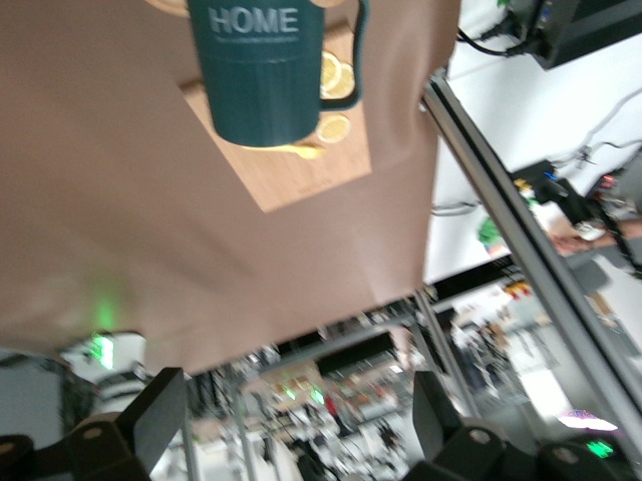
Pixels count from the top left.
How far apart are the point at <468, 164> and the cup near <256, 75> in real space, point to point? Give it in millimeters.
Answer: ~445 millimeters
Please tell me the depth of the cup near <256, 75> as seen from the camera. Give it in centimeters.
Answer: 21.1 centimeters.
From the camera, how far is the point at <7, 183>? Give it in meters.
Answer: Roughly 0.559 meters from the viewpoint.
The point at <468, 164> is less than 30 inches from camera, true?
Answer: Yes.
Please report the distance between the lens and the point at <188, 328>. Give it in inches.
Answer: Roughly 50.1 inches.
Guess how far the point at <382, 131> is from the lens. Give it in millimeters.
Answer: The depth is 712 millimeters.
